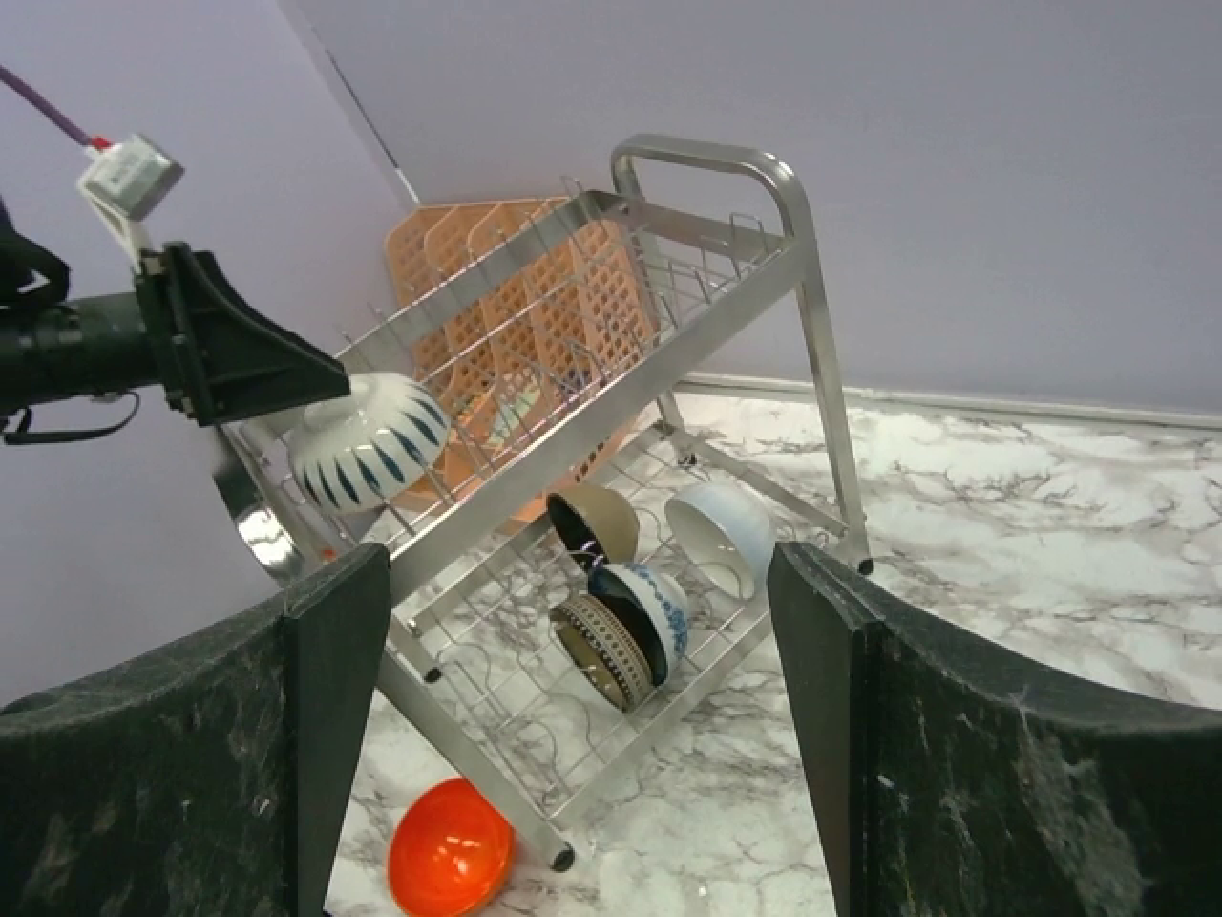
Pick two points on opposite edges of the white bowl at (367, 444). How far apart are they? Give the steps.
Actual span ≈ 9.8 cm
Edge pixels: (300, 486), (431, 397)
Apparent span = √((431 - 300)² + (486 - 397)²) = 158 px
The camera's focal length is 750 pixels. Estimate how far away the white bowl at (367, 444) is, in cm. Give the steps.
Depth = focal length · actual span / apparent span = 750 · 9.8 / 158 = 46.5 cm
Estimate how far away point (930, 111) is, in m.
0.66
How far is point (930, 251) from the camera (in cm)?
75.1
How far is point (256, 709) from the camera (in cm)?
9.0
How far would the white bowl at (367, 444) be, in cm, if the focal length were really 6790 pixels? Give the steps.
Depth = focal length · actual span / apparent span = 6790 · 9.8 / 158 = 421.2 cm
